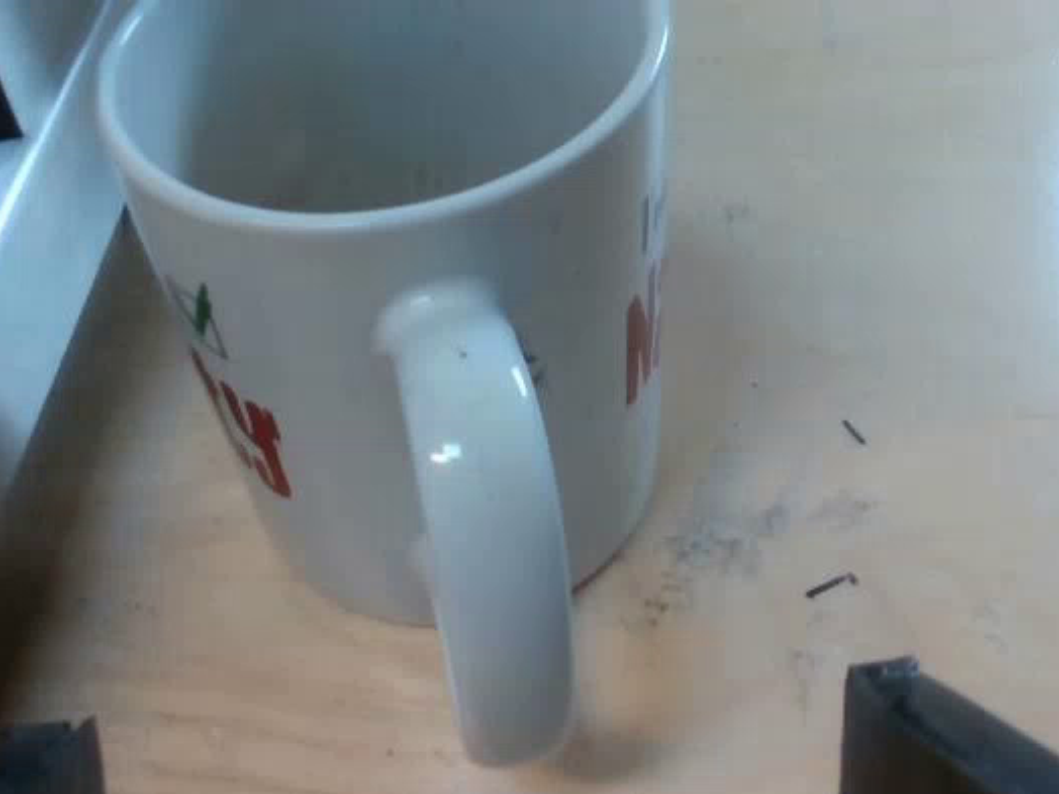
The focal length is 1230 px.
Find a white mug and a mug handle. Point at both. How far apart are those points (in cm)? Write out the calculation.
White mug: pixel (423, 223), depth ≈ 15.6 cm
Mug handle: pixel (496, 560), depth ≈ 15.4 cm
Offset across the image ≈ 4.4 cm
Depth offset = 15.6 - 15.4 = 0.2 cm
Distance = √(offset across the image² + depth offset²) = √(4.4² + 0.2²) = 4.4 cm
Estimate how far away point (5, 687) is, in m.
0.23
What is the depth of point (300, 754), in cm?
21.6
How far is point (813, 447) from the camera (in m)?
0.24
